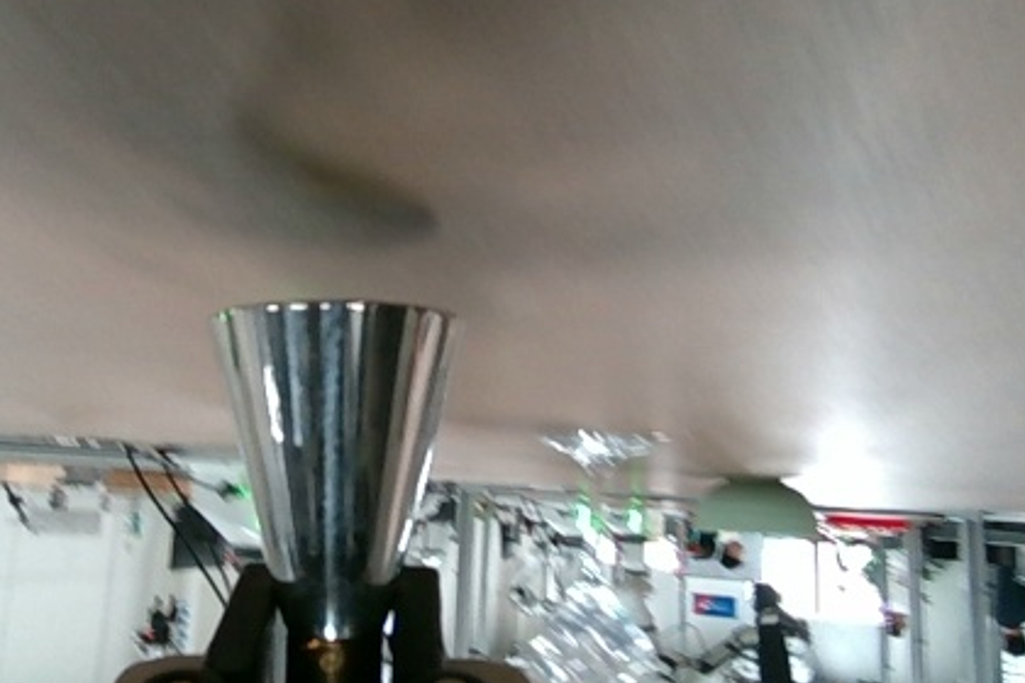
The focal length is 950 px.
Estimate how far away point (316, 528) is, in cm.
13.2
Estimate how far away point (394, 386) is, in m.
0.131
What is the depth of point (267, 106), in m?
0.108
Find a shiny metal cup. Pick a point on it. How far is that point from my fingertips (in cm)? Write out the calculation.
Where the fingertips would meet: pixel (336, 655), depth ≈ 16.4 cm
Shiny metal cup: pixel (335, 384), depth ≈ 12.8 cm
Ahead = object depth - fingertip depth = 12.8 - 16.4 = -3.6 cm
Right of the fingertips ≈ 0.2 cm
Down from the fingertips ≈ -5.1 cm
Total distance = √(ahead² + right² + down²) = √((-3.6)² + 0.2² + (-5.1)²) = 6.2 cm
